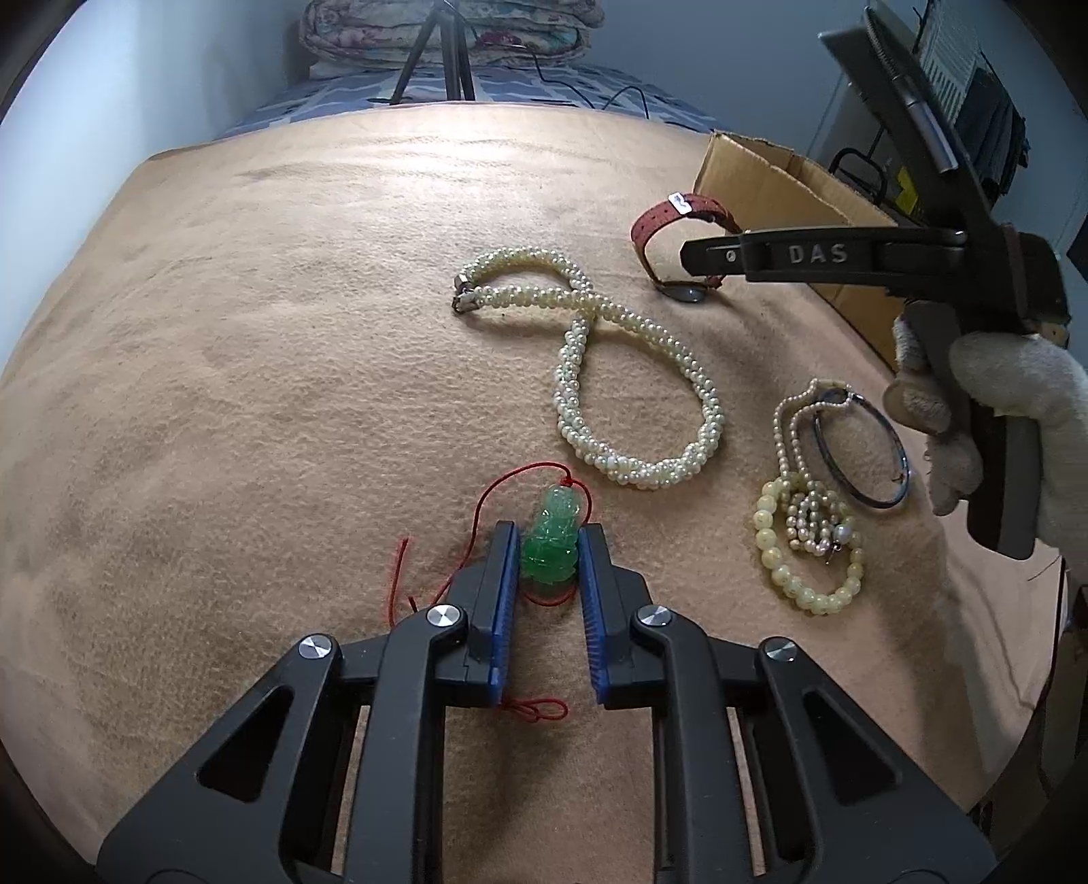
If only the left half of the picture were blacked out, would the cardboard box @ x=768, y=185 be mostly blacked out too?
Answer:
No
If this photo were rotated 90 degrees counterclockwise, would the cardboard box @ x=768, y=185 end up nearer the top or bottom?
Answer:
Top
